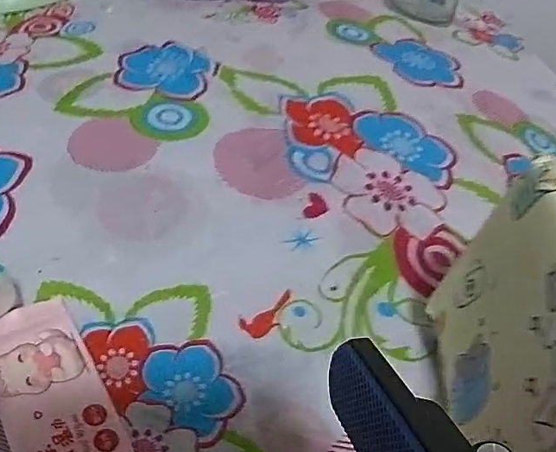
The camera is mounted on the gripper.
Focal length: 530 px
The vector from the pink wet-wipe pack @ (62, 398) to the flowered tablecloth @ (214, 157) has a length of 17 centimeters.
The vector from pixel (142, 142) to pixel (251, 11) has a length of 23 centimeters.
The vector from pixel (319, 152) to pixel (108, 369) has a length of 18 centimeters.
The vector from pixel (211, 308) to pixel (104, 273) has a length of 5 centimeters.
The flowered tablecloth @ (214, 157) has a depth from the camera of 30 centimeters.
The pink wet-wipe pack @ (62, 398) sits 17 centimeters from the camera.
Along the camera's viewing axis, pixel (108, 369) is 19 centimeters out.
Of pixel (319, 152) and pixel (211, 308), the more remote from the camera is pixel (319, 152).
